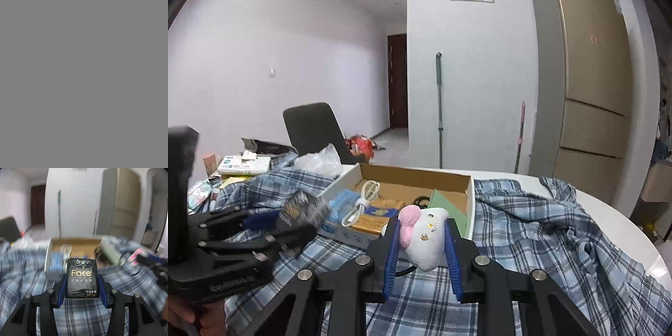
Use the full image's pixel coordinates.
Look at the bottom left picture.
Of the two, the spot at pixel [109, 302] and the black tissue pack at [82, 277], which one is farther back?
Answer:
The black tissue pack at [82, 277] is further away.
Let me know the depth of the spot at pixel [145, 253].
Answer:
Approximately 131 millimeters.
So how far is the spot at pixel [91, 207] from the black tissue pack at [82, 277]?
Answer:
Roughly 1412 millimeters in a straight line.
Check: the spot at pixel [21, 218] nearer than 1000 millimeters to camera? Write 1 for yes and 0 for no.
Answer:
0
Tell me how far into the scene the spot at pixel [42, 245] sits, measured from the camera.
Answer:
361 millimeters from the camera.
